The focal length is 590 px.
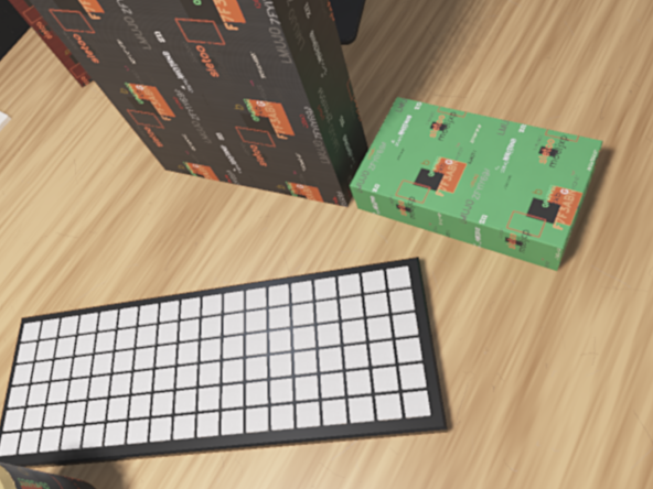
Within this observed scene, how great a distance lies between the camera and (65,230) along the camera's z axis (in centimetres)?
57.1

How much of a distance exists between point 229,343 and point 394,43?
0.338m

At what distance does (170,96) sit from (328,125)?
0.412 feet

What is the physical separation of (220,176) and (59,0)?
208mm

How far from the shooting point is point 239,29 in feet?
1.138

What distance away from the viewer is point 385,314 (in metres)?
0.444

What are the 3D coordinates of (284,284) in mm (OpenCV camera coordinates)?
(-35, 32, 474)

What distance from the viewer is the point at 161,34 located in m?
0.378

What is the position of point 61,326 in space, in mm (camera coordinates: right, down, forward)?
(-231, 72, 499)

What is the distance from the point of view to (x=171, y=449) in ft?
1.415

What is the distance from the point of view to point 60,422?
1.502ft

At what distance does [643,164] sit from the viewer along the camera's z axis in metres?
0.470

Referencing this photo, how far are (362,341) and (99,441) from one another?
0.704 feet

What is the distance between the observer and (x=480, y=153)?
0.461 metres

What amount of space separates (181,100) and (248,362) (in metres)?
0.208

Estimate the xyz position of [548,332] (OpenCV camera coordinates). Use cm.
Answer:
(15.6, 6.2, 42.7)

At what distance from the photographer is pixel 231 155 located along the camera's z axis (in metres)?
0.499

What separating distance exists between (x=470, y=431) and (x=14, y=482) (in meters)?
0.293
